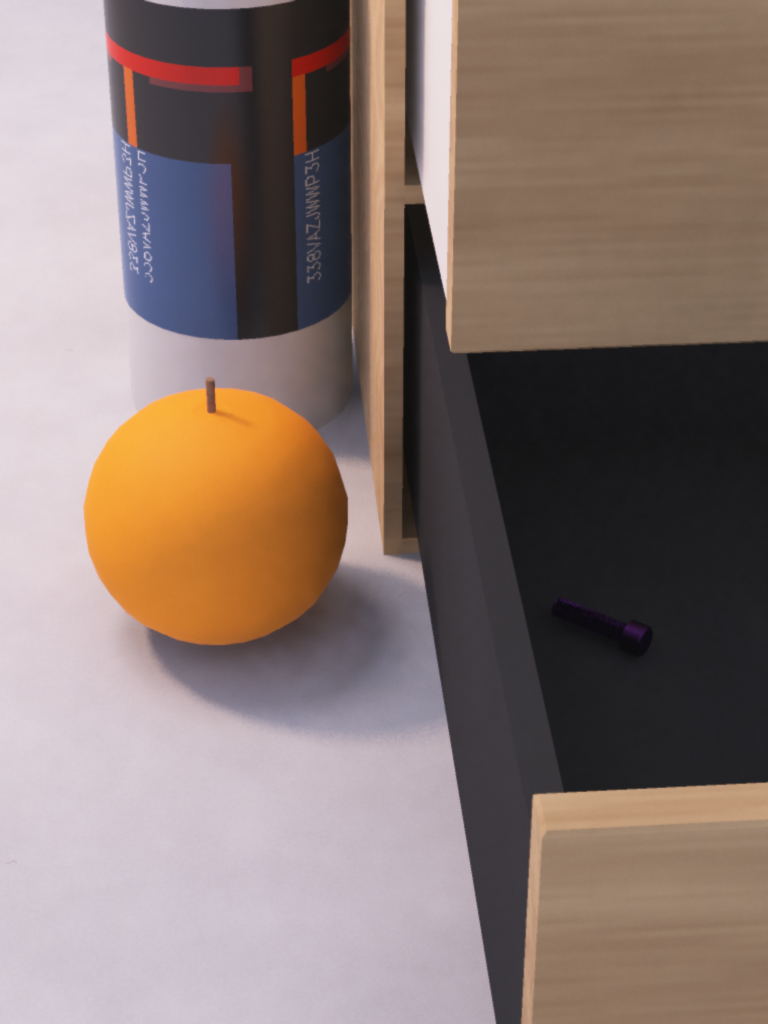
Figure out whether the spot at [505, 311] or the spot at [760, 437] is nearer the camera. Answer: the spot at [505, 311]
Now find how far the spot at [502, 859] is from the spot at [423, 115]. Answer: 0.216 m
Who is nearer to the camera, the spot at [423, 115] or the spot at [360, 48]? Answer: the spot at [423, 115]
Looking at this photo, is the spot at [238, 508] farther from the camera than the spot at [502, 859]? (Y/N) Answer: Y
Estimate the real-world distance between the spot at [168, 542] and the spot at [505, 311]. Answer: 0.127 m
